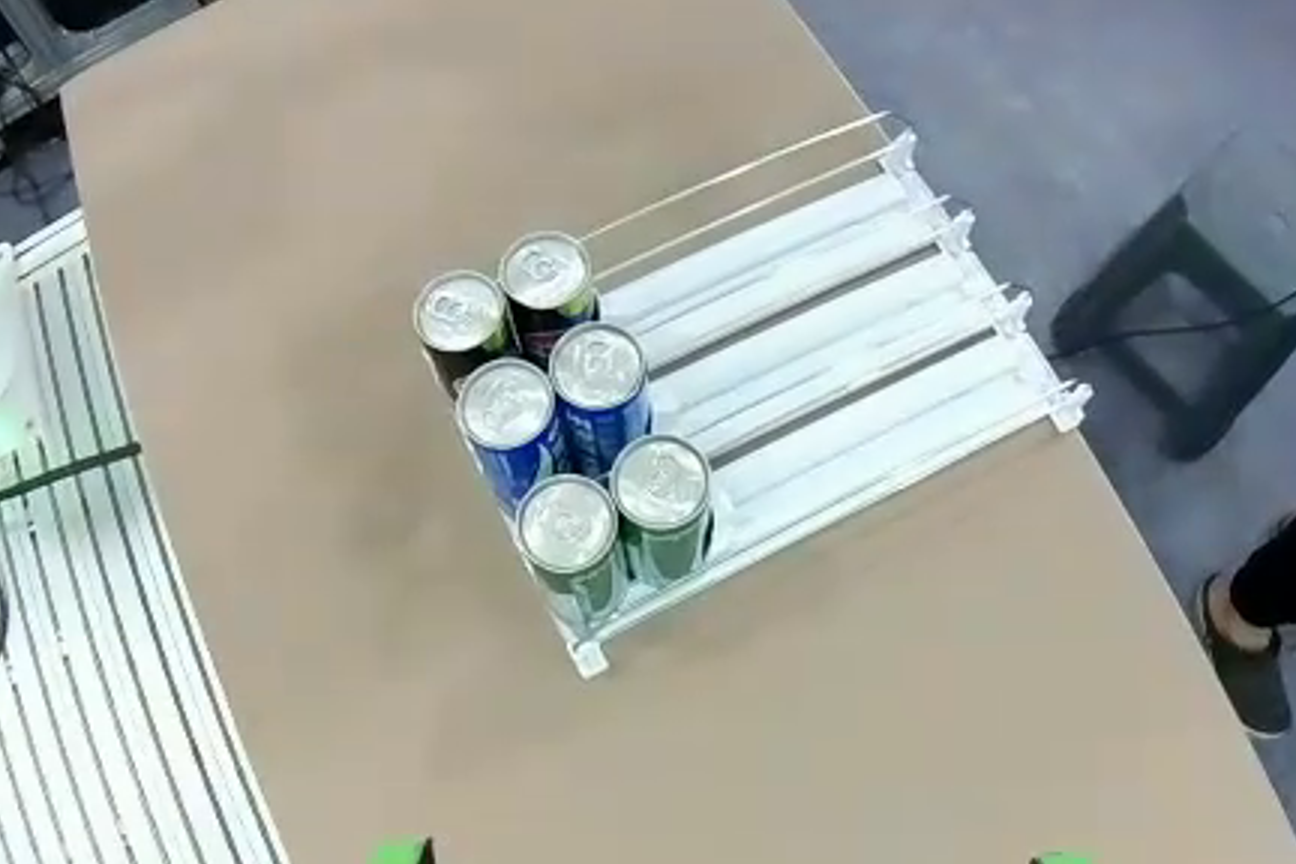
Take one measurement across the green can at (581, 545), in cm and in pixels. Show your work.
Physical size ≈ 4.5 cm
Endpoints: (534, 569), (615, 529)
Size in pixels = √((615 − 534)² + (569 − 529)²) = 90 px
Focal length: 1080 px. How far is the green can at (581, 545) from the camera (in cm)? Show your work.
Distance from the camera = focal length × physical size / size in pixels = 1080 × 4.5 / 90 = 54.0 cm
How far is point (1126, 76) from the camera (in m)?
1.861
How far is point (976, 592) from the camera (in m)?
0.682
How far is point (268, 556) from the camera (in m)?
0.682
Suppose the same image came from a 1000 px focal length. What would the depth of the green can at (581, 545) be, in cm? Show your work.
Distance from the camera = focal length × physical size / size in pixels = 1000 × 4.5 / 90 = 50.0 cm
